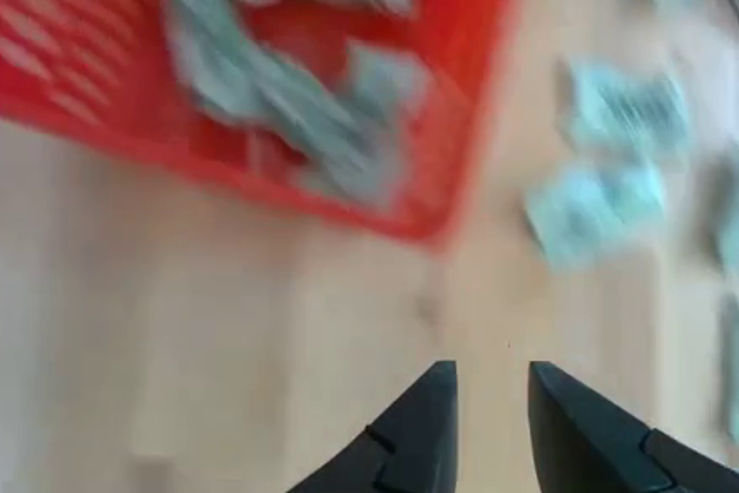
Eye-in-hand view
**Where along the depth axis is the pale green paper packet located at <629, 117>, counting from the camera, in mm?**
214 millimetres

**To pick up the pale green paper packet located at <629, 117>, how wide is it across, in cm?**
3.0 centimetres

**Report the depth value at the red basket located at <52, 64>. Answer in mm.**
135 millimetres

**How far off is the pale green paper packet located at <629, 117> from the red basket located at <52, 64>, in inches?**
7.4 inches

